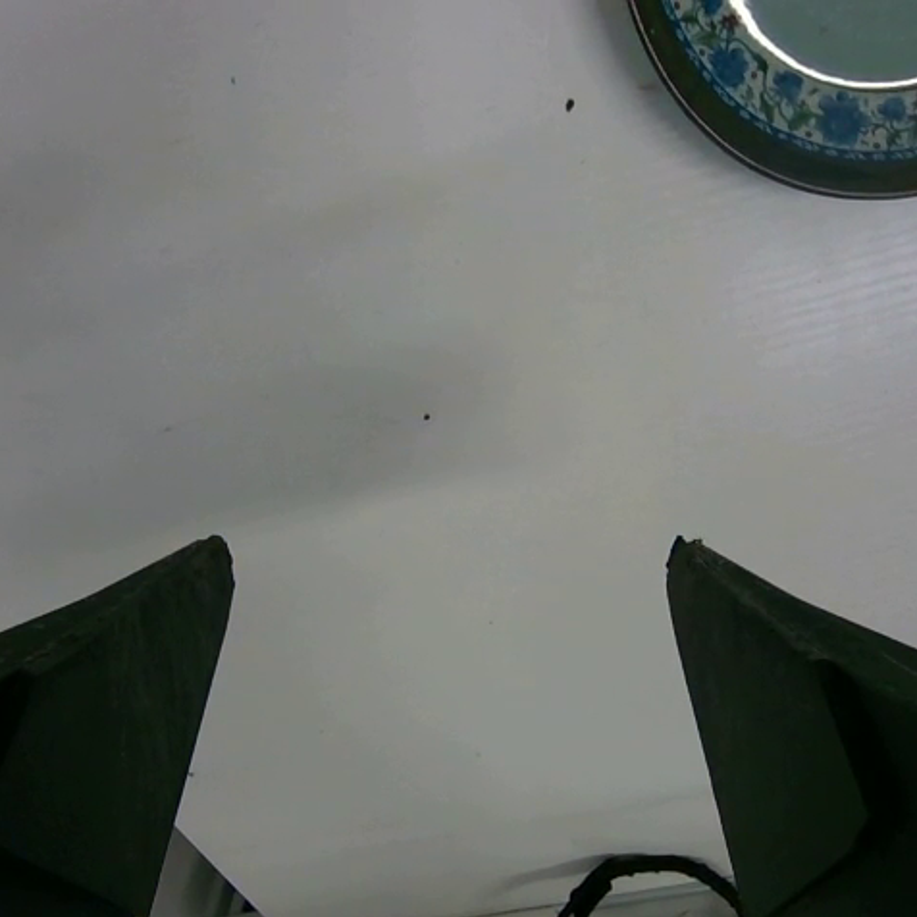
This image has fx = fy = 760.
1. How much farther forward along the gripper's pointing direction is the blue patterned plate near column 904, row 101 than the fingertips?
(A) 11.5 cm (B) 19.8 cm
A
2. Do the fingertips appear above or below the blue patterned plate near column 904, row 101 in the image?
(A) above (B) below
B
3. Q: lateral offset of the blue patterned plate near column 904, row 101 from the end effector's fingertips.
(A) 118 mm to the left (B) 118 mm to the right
B
